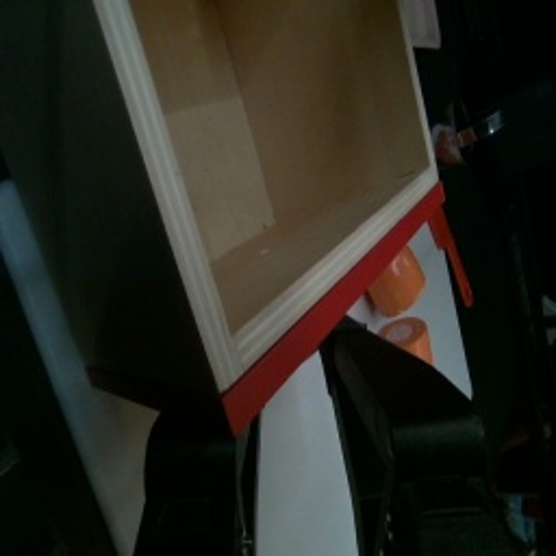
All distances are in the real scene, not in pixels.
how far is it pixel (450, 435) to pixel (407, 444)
0.009 metres

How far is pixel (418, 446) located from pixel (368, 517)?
0.039 metres

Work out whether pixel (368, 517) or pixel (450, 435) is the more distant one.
Pixel (368, 517)

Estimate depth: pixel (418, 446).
0.070 metres

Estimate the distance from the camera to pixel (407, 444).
0.070 metres

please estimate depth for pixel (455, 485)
0.070 metres

